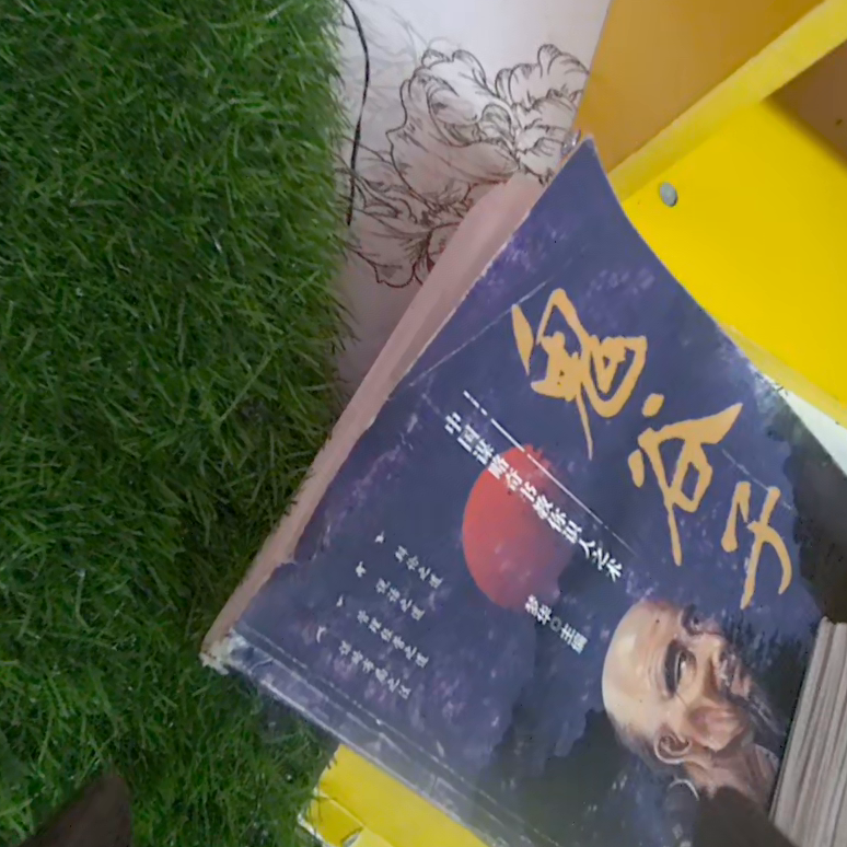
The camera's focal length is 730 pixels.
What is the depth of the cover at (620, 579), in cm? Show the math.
Physical size ≈ 14.8 cm
Edge pixels: (457, 818), (760, 377)
Size in pixels = sqrt((760 - 457)^2 + (818 - 377)^2) = 535 px
Distance from the camera = focal length * physical size / size in pixels = 730 * 14.8 / 535 = 20.2 cm
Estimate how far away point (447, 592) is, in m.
0.182
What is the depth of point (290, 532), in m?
0.169
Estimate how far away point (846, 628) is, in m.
0.227
